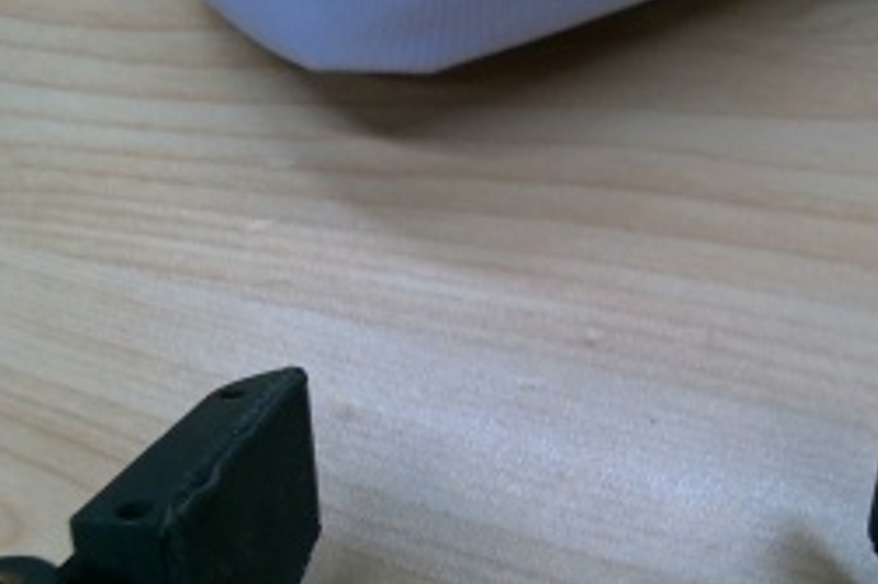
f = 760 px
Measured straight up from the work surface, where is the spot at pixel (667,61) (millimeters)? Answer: about 0 mm
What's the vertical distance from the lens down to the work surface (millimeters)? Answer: about 106 mm
